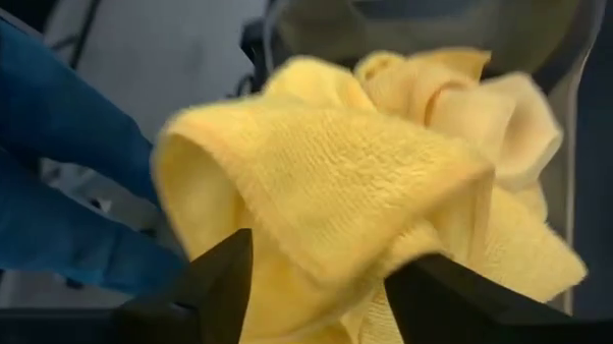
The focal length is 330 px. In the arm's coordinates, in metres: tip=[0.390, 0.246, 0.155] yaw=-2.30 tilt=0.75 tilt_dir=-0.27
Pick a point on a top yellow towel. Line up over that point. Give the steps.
Top yellow towel: at (297, 153)
Spot straight below the gripper: (320, 241)
Gap right in the image ≈ 0.001 m
Gap up in the image ≈ 0.023 m
Image right, in the arm's axes = (cos(yaw), sin(yaw)) = (cos(-2.30), sin(-2.30)) = (-0.666, -0.746)
Image up, in the arm's axes = (-sin(yaw), cos(yaw)) = (0.746, -0.666)
Move = gap right · image right + gap up · image up = 0.001 · (-0.666, -0.746) + 0.023 · (0.746, -0.666) = (0.016, -0.016) m
Goal = tip + move = (0.390, 0.246) + (0.016, -0.016) = (0.406, 0.230) m
Distance to move = √(0.016² + (-0.016)²) = 0.023 m
Lined up to begin with (within 0.02 m)? 0.023 ≥ 0.02, so no
